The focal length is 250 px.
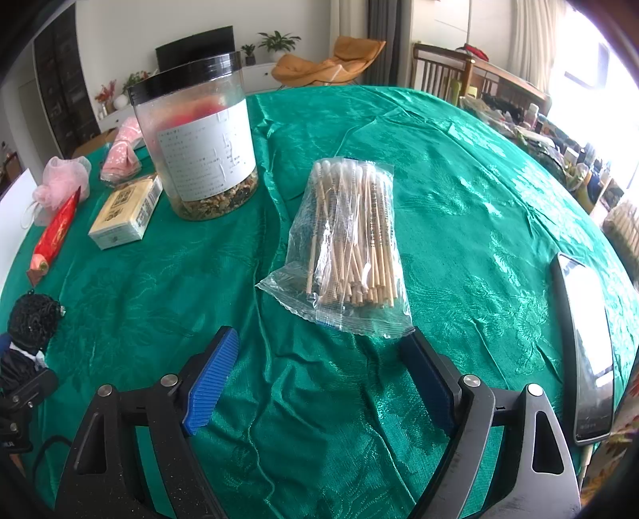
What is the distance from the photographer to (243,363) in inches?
4.40

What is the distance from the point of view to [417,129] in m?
0.29

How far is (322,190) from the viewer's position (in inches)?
6.40

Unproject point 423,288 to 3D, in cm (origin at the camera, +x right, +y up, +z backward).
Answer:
(6.4, -1.4, -13.7)

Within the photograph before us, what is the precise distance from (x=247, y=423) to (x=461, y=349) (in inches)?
4.50

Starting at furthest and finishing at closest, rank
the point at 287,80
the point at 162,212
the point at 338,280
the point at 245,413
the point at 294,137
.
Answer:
the point at 287,80
the point at 294,137
the point at 162,212
the point at 338,280
the point at 245,413

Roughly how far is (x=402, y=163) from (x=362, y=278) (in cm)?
16.5

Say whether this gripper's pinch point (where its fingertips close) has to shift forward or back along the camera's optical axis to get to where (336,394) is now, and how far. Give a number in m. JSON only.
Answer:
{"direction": "back", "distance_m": 0.028}

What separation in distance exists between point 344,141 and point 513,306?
0.24 meters

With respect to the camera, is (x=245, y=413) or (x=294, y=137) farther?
(x=294, y=137)

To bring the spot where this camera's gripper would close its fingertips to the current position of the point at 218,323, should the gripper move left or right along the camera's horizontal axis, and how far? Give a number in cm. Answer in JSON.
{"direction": "left", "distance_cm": 5.5}

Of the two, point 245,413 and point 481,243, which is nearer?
point 245,413

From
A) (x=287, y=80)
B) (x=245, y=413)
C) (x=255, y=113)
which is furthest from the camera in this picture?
(x=287, y=80)

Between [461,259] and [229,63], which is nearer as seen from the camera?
[229,63]

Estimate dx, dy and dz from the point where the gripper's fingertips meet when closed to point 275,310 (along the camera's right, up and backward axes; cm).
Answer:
(-2.3, 1.2, -0.1)

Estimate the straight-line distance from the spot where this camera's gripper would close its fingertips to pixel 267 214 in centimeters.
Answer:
9.1

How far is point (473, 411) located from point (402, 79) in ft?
8.61

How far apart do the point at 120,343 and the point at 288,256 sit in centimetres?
12.4

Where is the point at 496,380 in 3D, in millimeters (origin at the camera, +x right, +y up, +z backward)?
(99, -63, -97)

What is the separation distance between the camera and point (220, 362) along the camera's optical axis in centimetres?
9.0

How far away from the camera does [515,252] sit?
0.15m

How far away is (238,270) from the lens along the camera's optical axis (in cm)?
14.6

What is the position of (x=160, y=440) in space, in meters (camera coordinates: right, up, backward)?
(-0.040, -0.046, -0.042)

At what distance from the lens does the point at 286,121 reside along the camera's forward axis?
30.4 centimetres

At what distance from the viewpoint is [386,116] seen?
319 mm

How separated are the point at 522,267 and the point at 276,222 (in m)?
0.19

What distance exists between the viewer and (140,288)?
140 millimetres
